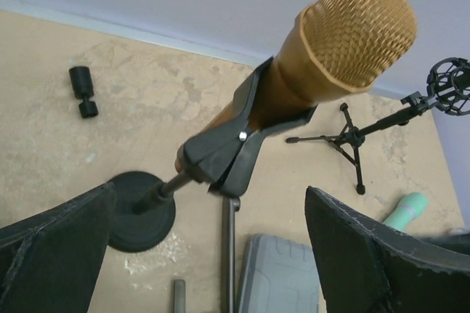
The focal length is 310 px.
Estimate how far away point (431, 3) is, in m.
0.518
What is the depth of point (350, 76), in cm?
13.9
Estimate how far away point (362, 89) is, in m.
0.146
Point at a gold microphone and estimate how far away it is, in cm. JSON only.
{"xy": [351, 36], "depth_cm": 12.7}
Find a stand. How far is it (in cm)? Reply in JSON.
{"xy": [458, 84], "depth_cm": 50.3}
